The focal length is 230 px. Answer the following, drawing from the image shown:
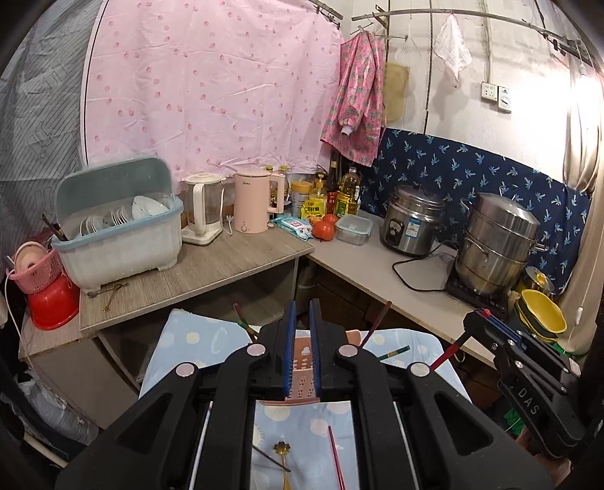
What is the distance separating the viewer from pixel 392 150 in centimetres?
108.3

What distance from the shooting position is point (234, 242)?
0.81m

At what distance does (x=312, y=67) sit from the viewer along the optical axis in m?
0.93

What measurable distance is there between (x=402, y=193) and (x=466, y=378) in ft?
2.54

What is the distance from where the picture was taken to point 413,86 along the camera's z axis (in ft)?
3.12

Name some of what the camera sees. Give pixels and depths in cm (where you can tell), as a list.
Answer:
- light blue patterned cloth [189, 339]: 46.6 cm
- gold spoon [281, 449]
- pink kettle [253, 204]: 83.9 cm
- pink perforated utensil holder [302, 373]: 31.7 cm
- covered dish rack [121, 226]: 43.5 cm
- worktop [227, 264]: 68.1 cm

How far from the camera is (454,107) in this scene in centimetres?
84.0

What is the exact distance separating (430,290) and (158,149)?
1045mm

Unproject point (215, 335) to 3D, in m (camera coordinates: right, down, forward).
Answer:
(-0.205, 0.214, 0.493)

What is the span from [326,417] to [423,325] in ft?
1.26

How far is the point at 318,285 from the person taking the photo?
104.1 cm

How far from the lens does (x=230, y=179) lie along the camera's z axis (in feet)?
2.98

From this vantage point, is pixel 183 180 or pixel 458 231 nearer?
pixel 183 180

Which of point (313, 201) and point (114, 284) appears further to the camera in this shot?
point (313, 201)

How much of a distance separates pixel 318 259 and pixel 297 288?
0.953 feet

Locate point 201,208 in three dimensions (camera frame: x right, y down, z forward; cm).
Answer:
(-32.7, -11.8, 70.1)

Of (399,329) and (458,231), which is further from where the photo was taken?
(458,231)

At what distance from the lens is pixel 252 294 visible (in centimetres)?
108.3
